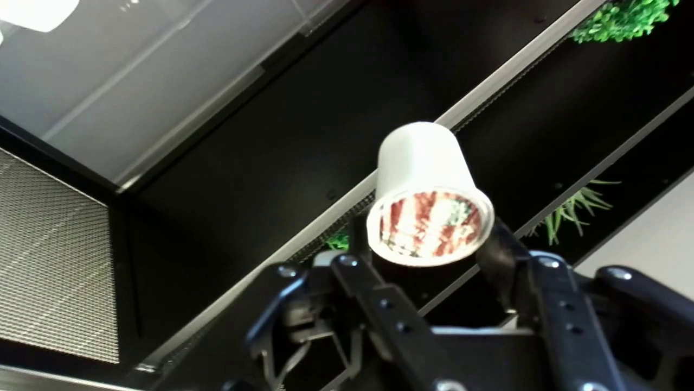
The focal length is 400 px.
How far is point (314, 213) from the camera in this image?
41.0 centimetres

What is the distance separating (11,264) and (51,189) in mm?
111

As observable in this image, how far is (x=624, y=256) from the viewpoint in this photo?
2.392 ft

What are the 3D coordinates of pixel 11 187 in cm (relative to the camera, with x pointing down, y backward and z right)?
(-1.1, -46.8, -39.7)

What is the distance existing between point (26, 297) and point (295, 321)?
0.454 m

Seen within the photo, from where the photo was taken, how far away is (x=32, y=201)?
477 millimetres

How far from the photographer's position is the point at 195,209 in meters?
0.489

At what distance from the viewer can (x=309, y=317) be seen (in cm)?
11.7

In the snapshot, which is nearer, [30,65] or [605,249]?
[30,65]

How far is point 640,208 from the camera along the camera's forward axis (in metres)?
0.683

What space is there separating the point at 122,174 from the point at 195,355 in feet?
1.936

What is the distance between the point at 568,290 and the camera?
0.334ft

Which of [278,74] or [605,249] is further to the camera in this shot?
[605,249]

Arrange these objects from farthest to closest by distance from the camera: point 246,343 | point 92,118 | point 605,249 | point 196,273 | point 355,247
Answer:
point 605,249, point 92,118, point 196,273, point 355,247, point 246,343

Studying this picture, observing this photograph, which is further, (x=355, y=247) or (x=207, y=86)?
(x=207, y=86)

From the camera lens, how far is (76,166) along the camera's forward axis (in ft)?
1.770

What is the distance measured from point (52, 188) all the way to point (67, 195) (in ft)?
0.058

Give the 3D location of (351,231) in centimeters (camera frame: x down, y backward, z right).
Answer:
(1.3, -14.8, 0.1)

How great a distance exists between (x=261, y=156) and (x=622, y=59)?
0.489 metres

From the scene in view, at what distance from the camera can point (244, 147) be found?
0.511 m

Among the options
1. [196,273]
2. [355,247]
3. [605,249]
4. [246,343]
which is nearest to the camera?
[246,343]

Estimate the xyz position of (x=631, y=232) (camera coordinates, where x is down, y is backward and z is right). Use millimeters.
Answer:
(65, -729, 517)

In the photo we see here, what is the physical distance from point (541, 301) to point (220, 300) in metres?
0.370
